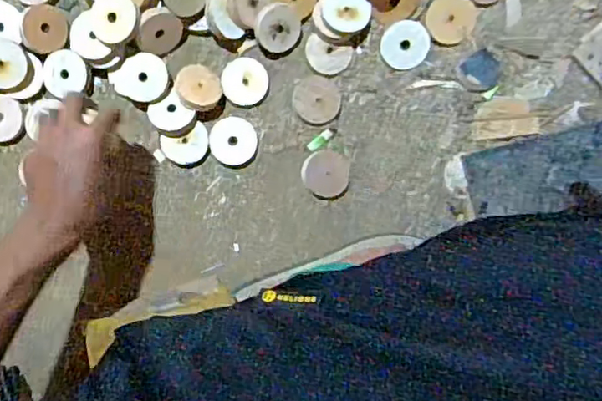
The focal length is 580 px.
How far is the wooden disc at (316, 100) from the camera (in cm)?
63.0
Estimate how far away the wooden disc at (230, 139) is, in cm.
62.9
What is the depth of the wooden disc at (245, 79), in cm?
62.6
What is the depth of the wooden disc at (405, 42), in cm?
62.6
